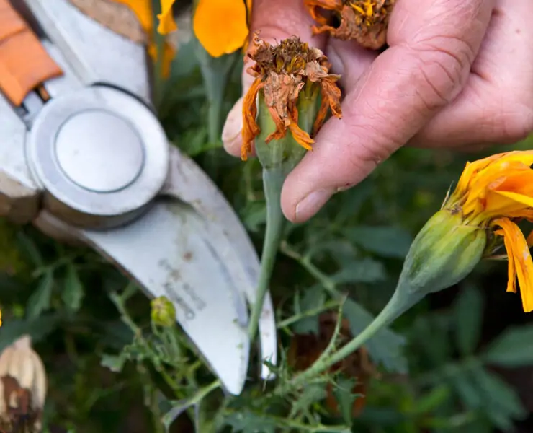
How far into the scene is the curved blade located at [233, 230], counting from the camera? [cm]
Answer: 22.5 centimetres.
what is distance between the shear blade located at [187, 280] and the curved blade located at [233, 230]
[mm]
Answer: 16 millimetres.
